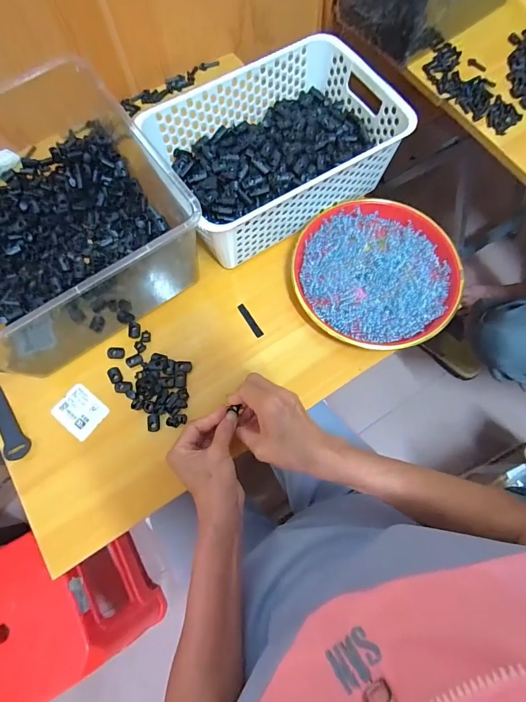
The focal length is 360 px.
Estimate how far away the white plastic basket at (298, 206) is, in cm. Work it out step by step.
Endpoints: (197, 229), (414, 110)
Actual size: about 34.5 cm
Apparent size = sqrt((414 - 197)^2 + (229 - 110)^2) = 247 px
Distance = focal length * actual size / apparent size = 360 * 34.5 / 247 = 50.3 cm
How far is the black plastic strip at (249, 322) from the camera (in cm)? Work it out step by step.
Endpoints: (238, 305), (261, 337)
Actual size: about 5.2 cm
Apparent size = sqrt((261 - 238)^2 + (337 - 305)^2) = 39 px
Distance = focal length * actual size / apparent size = 360 * 5.2 / 39 = 48.0 cm
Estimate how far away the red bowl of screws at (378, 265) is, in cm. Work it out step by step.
Endpoints: (291, 274), (463, 274)
Actual size: about 23.5 cm
Apparent size = 463 - 291 = 172 px
Distance = focal length * actual size / apparent size = 360 * 23.5 / 172 = 49.2 cm
